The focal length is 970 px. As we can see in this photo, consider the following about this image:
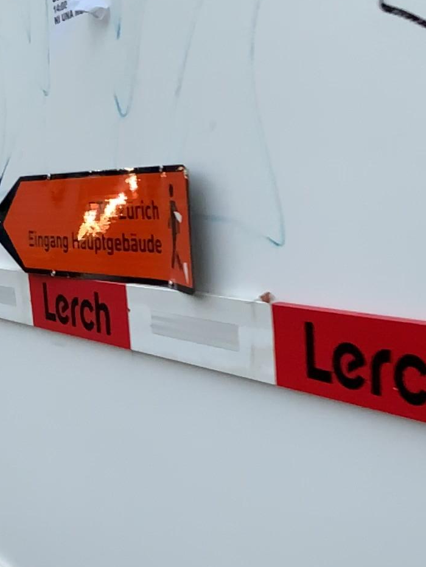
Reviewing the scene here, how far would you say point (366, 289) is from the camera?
4.98ft

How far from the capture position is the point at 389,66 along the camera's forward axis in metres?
1.41

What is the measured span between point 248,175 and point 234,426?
0.48m

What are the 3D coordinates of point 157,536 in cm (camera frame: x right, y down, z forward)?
(-13, 57, 216)

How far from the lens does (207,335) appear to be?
1857mm

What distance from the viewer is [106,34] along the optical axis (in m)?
2.04

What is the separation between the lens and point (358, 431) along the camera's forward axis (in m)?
1.57

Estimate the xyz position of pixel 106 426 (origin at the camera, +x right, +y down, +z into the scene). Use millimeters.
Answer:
(-250, 338, 2269)

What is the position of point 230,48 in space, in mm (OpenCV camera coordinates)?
(29, -410, 1701)

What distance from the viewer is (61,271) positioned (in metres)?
2.30

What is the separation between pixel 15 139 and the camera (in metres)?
2.53

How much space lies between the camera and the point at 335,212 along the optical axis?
1550mm

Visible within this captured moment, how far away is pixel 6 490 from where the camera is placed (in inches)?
115
